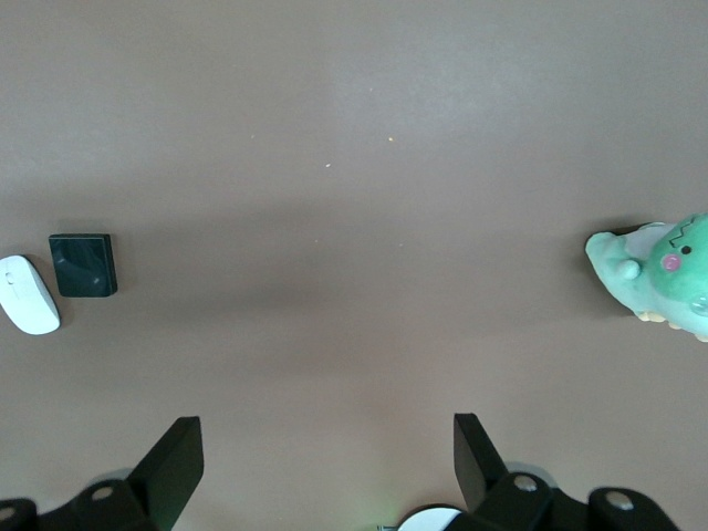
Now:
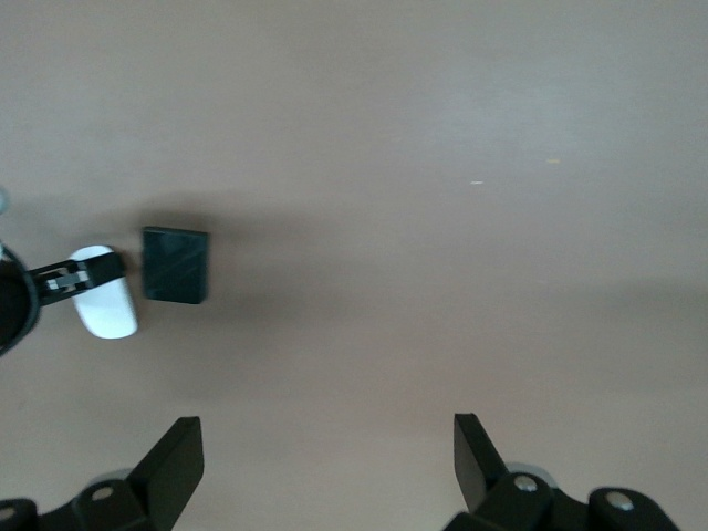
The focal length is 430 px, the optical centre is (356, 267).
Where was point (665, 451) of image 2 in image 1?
[532, 381]
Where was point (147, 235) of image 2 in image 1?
[53, 242]
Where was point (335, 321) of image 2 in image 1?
[229, 298]
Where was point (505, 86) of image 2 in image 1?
[338, 79]
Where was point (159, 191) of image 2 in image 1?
[59, 203]
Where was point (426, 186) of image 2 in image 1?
[285, 173]
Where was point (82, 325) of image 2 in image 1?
[12, 324]
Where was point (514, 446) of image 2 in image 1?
[403, 391]
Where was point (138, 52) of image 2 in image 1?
[17, 83]
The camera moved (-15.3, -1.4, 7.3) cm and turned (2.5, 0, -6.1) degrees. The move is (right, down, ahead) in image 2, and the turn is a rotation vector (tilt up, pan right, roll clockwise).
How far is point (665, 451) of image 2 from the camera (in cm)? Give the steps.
In image 1: (532, 381)
Lens distortion: small
Without the rotation = (532, 381) rotated by (-2.5, 0, 6.1) degrees = (520, 420)
Parallax in x = 520 - 665 = -145 px
Pixels from centre = 520 - 356 = 164 px
Depth = (focal length · move right - pixels from centre · move ahead) / parallax = (430 · (-15.3) - 164 · 7.3) / (-145) = (-6579 - 1197.2) / (-145) = -7776.2 / (-145) = 53.6 cm
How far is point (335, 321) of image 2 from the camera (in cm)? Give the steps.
In image 1: (229, 298)
Lens distortion: small
Without the rotation = (229, 298) rotated by (-2.5, 0, 6.1) degrees = (225, 303)
Parallax in x = 225 - 335 = -110 px
Pixels from centre = 225 - 356 = -131 px
Depth = (focal length · move right - pixels from centre · move ahead) / parallax = (430 · (-15.3) - (-131) · 7.3) / (-110) = (-6579 - (-956.3)) / (-110) = -5622.7 / (-110) = 51.1 cm
